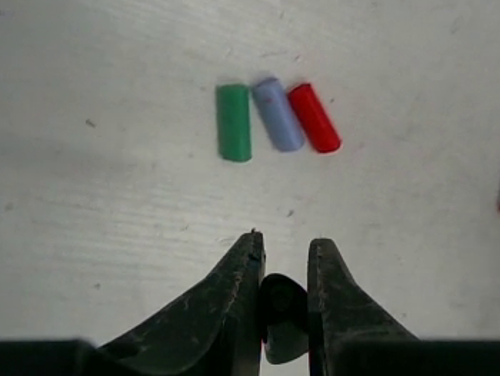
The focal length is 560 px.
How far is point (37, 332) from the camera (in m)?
0.227
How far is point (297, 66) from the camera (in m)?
0.240
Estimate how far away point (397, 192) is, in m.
0.280
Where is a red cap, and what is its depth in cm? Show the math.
Location: (309, 109)
Edges: (296, 86), (331, 151)
Size in the image = sqrt((331 - 296)^2 + (151 - 86)^2) = 74 px
Actual size ≈ 3.2 cm
Depth = focal length * actual size / size in the image = 560 * 3.2 / 74 = 24.2 cm
